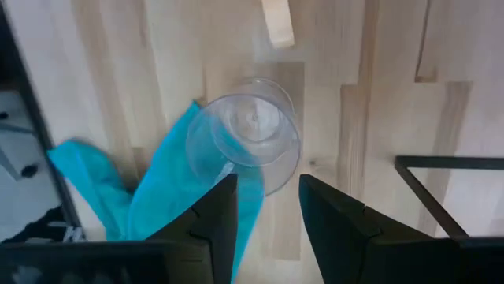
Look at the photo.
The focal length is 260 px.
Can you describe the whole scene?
A clear, see-through cup is on a light wood surface, partly overlapping a bright teal cloth in view. Two black gripper fingers reach in from the bottom, and a pale, light-coloured strip pokes in at the top. Dark bars or edges can be seen along the left and right sides.
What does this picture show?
It shows a view from above of a clear cup and a teal cloth on a light wooden surface, with dark gripper fingers at the bottom edge.
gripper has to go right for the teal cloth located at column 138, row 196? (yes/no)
no
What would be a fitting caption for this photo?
A robot gripper approaches a clear plastic cup on a wooden table.
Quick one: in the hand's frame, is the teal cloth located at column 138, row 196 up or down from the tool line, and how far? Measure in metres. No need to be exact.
down: 0.09 meters
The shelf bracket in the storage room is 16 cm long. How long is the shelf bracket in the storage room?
16 cm
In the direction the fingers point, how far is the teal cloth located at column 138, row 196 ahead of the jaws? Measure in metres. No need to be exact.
0.12 meters
